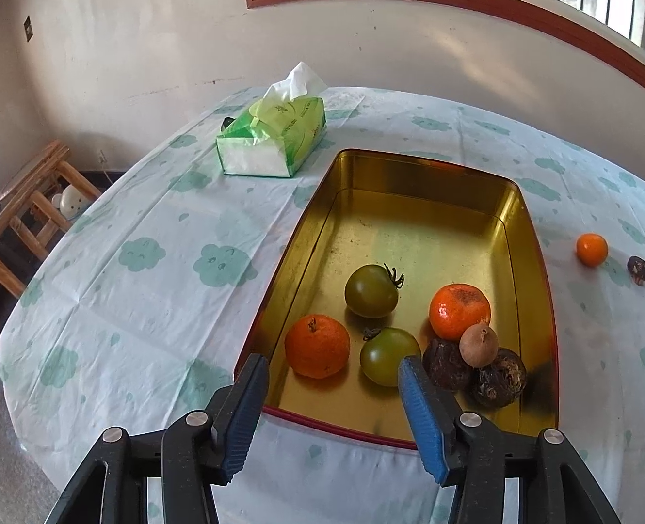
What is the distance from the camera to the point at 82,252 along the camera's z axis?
286 millimetres

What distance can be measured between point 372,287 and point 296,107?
0.265 m

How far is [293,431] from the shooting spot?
0.161 meters

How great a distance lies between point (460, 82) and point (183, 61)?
0.923 meters

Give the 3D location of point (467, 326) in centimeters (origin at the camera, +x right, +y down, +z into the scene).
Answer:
(9.0, 3.9, 16.7)

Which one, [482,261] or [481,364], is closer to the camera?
[481,364]

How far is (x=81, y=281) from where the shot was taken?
0.255 meters

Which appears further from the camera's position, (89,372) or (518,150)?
(518,150)

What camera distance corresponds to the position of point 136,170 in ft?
1.303

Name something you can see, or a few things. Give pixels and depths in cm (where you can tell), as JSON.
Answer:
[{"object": "wooden stool", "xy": [12, 207]}, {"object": "gold tin", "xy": [522, 226], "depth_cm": 21.3}, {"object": "small brown fruit", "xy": [477, 345], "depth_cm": 14.6}, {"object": "table", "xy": [146, 207], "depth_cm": 32.4}, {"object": "green tissue pack", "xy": [272, 136], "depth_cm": 30.0}]

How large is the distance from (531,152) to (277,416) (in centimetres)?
50.1

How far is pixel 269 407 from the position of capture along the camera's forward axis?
13.0 centimetres

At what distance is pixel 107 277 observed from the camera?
0.839 feet

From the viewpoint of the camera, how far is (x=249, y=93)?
0.577 metres

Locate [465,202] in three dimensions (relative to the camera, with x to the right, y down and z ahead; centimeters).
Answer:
(14.3, -6.1, 27.2)

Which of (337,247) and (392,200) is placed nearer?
(337,247)

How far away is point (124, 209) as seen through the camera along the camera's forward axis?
332mm

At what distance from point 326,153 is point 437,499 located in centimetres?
36.9
